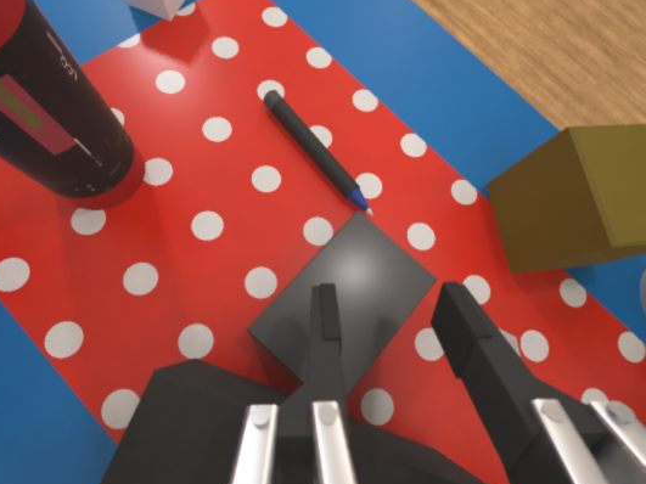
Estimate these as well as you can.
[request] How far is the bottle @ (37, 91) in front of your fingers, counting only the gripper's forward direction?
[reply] 27 mm
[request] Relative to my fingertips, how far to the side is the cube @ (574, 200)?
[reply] 94 mm right
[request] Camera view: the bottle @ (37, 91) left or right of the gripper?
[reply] Left
